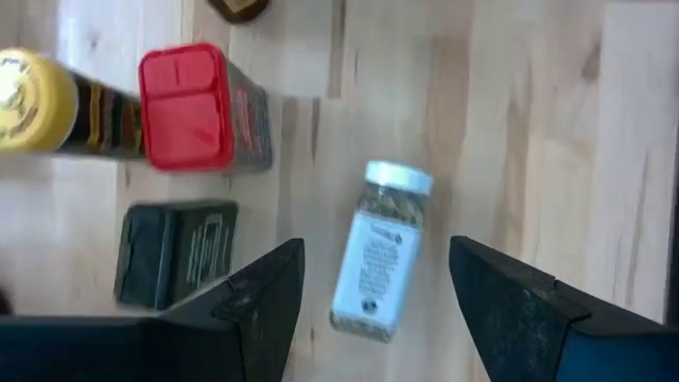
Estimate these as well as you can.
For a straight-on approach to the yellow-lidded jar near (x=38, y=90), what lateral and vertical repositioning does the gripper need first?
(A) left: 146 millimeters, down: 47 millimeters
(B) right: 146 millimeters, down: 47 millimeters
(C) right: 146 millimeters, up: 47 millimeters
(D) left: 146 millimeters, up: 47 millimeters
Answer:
D
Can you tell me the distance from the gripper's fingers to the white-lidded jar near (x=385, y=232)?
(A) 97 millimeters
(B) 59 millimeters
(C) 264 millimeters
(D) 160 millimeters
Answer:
A
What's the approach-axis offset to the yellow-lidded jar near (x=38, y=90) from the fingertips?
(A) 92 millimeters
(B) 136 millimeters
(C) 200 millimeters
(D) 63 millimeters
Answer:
D
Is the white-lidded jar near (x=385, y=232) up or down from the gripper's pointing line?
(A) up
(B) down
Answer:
B
